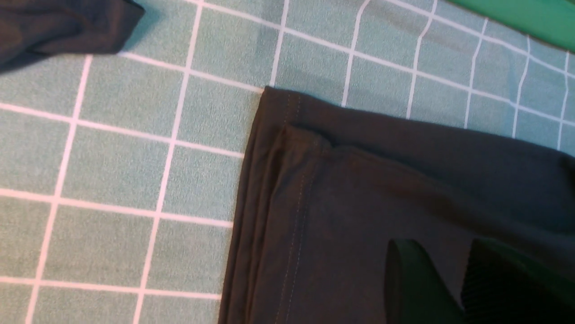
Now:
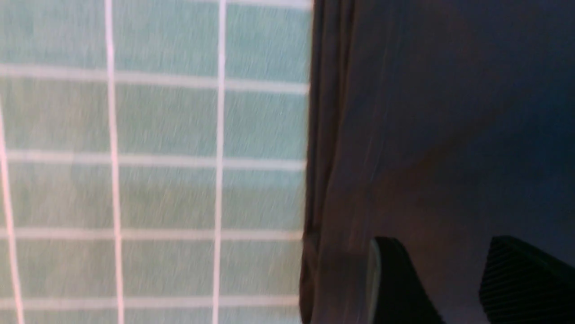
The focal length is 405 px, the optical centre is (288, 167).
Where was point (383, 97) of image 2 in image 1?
[287, 311]
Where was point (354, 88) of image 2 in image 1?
[265, 304]
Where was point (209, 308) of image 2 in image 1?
out of view
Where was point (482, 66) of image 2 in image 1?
[362, 288]
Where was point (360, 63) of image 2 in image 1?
[271, 283]
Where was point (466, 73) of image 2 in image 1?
[350, 293]
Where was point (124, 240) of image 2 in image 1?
out of view
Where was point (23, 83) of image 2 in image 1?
out of view
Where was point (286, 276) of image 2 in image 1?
out of view
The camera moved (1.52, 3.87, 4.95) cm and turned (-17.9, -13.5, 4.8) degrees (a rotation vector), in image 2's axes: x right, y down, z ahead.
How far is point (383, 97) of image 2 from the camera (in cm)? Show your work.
Match in image 1: (287, 311)
Lens distortion: small
Corrected for the turn = (287, 311) rotated by (17.9, 13.5, -4.8) degrees = (389, 176)
Disparity in y = 176 − 97 = 79 px
Pixels from centre = 176 − 167 = 9 px
Depth = (focal length × move down − pixels from centre × move ahead) ÷ disparity = (405 × 3.87 − 9 × 4.95) ÷ 79 = (1567.35 − 44.55) ÷ 79 = 1522.8 ÷ 79 = 19.3 cm
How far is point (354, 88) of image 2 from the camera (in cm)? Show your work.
Match in image 1: (265, 304)
Lens distortion: small
Corrected for the turn = (265, 304) rotated by (17.9, 13.5, -4.8) degrees = (367, 171)
Disparity in y = 171 − 88 = 83 px
Pixels from centre = 171 − 167 = 4 px
Depth = (focal length × move down − pixels from centre × move ahead) ÷ disparity = (405 × 3.87 − 4 × 4.95) ÷ 83 = (1567.35 − 19.8) ÷ 83 = 1547.55 ÷ 83 = 18.6 cm
